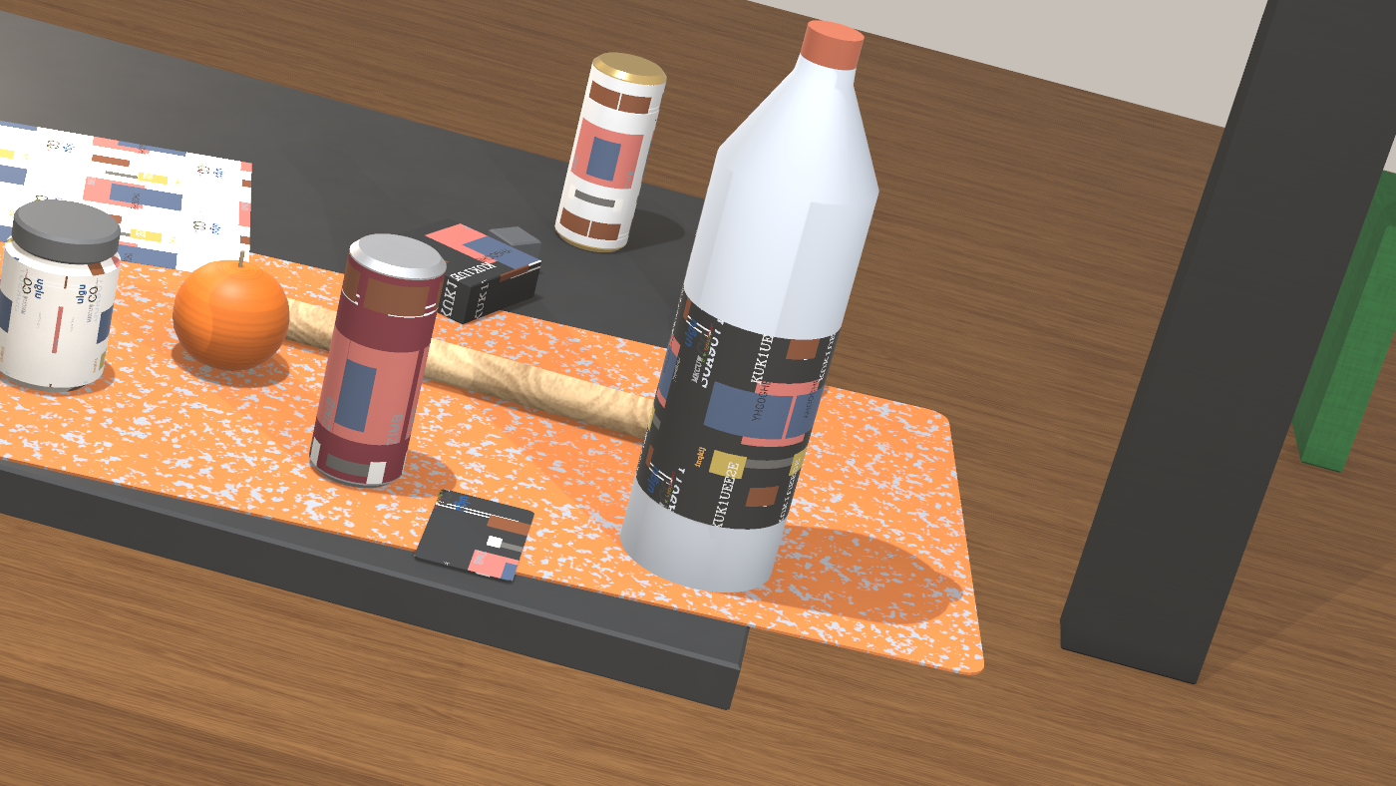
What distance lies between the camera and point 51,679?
284.4 cm

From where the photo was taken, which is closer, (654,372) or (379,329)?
(379,329)

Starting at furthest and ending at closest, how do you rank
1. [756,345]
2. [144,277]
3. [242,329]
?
[144,277] > [242,329] > [756,345]

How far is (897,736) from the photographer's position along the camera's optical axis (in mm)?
3163

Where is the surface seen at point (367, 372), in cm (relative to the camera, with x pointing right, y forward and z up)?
(-17.9, 141.9, 1.1)

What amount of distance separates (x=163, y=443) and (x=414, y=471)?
0.462ft

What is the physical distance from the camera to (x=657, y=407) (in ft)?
4.688

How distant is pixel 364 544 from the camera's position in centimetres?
139.9

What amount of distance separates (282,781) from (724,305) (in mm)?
1537

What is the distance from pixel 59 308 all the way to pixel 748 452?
0.387m

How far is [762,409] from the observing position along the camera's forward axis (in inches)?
54.93

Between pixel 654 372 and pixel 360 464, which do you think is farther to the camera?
pixel 654 372

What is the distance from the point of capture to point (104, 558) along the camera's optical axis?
310.2 centimetres

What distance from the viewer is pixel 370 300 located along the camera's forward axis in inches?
55.27

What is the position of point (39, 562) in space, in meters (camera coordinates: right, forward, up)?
(-0.767, 3.059, -0.197)

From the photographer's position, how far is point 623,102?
71.46 inches

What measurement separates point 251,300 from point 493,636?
0.268 m
